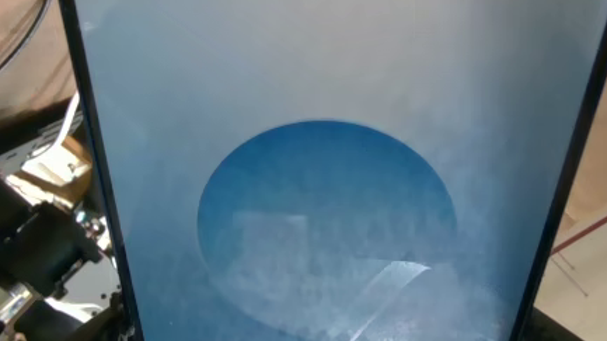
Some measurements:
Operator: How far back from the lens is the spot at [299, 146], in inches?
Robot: Maybe 2.9 inches.
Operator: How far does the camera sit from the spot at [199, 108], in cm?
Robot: Somewhere near 7.3 centimeters.
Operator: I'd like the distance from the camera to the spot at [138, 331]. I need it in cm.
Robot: It's 9.3 centimeters away.
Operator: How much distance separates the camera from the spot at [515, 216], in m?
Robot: I'd estimate 0.076 meters.
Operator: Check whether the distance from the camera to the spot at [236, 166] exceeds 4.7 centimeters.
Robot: yes
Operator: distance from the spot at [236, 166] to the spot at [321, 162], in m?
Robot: About 0.014 meters.
